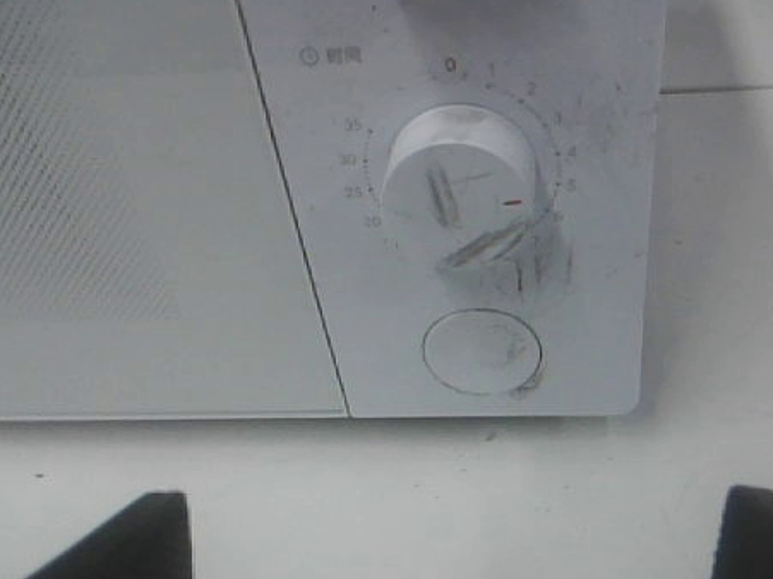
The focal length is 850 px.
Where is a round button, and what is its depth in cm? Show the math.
Pixel: (480, 352)
Edge pixels: (424, 352), (542, 352)
Size in the image = 542 - 424 = 118 px
Real size ~ 3.6 cm
Depth = focal length * real size / size in the image = 850 * 3.6 / 118 = 25.9 cm
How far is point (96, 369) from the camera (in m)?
0.278
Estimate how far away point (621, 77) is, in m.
0.197
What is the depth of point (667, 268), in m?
0.352
